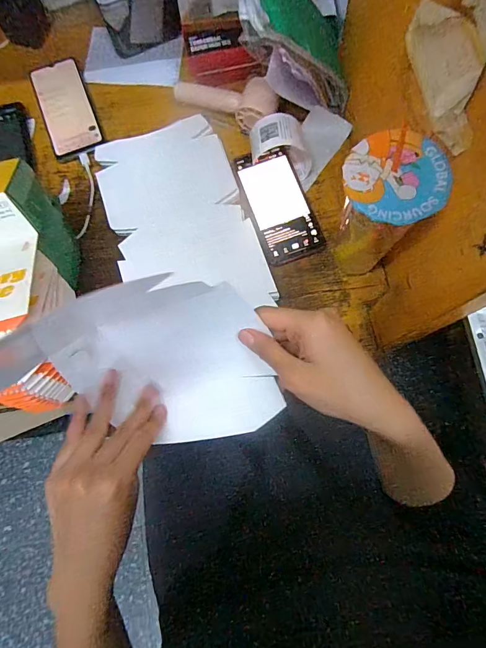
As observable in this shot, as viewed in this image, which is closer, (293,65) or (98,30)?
(293,65)

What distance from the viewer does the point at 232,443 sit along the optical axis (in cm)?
40.5

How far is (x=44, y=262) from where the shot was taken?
415mm

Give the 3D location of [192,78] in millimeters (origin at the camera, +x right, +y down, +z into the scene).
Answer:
(-76, -368, 569)

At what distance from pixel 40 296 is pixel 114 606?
11.71 inches

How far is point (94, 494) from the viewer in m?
0.266

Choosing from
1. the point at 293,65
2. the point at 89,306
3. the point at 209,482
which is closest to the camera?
the point at 89,306

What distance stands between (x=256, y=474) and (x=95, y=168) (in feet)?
1.522

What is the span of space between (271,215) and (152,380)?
10.98 inches

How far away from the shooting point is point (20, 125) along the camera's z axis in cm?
55.8

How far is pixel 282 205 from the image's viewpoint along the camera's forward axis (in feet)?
1.678

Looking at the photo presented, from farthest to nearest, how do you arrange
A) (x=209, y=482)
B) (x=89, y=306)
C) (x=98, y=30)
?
(x=98, y=30), (x=209, y=482), (x=89, y=306)

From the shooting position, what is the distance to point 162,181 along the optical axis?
0.526 metres

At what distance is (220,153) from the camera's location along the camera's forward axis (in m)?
0.528

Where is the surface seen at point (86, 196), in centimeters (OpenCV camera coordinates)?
(-22.0, -17.9, 53.6)

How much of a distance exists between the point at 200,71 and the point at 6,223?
37.2 centimetres

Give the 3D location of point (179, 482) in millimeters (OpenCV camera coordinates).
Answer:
(-64, 160, 383)

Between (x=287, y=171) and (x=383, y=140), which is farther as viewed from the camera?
(x=287, y=171)

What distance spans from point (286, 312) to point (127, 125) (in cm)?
43.8

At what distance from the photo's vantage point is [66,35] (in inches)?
22.87

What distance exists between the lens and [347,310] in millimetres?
487

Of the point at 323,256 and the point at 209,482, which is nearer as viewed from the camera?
the point at 209,482

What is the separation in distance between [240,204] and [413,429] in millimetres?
358
